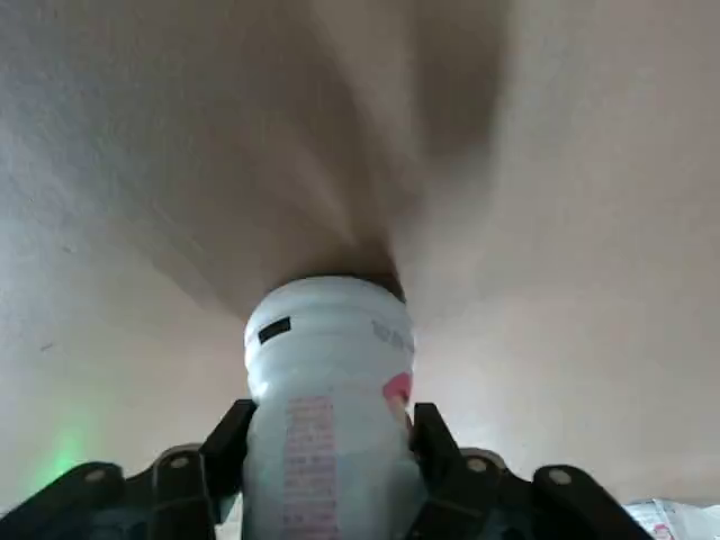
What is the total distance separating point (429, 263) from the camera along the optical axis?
14.6 cm

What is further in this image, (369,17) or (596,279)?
(596,279)

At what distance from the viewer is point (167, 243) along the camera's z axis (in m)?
0.130

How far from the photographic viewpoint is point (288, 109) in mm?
97

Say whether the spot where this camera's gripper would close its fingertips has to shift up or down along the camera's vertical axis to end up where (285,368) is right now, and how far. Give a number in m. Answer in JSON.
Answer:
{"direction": "up", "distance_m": 0.023}

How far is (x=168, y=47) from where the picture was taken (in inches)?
3.34

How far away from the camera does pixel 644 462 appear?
435 mm

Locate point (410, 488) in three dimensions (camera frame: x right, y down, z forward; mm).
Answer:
(13, 56, 115)

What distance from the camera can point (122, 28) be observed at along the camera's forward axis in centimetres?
8.1

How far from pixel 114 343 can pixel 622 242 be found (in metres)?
0.195

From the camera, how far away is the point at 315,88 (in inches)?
3.69

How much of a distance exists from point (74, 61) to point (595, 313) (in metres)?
0.189

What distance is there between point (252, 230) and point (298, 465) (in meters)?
0.066

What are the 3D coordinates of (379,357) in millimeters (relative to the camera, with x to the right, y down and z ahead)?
(5, 25, 134)

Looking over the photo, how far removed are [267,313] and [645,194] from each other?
12.1cm

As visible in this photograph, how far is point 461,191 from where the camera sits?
0.121m

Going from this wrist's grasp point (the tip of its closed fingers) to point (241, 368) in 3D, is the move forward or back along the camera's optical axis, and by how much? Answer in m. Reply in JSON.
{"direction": "forward", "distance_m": 0.047}

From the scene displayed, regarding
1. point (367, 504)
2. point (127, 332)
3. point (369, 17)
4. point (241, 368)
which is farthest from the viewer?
point (241, 368)

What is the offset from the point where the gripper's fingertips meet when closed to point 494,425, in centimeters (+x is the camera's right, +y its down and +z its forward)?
(10.0, 5.3, 14.4)

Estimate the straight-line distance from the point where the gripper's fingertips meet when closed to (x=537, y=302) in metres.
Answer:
0.087

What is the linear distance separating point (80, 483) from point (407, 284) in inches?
4.21

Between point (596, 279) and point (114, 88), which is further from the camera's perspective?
point (596, 279)

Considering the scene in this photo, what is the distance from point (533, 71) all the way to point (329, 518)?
0.111 meters

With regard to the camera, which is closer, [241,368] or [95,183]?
[95,183]

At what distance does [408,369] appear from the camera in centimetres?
14.5

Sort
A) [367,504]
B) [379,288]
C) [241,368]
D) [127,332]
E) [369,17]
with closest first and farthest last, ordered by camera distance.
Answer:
[369,17], [367,504], [379,288], [127,332], [241,368]

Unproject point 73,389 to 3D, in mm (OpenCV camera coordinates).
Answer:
(-142, 56, 213)
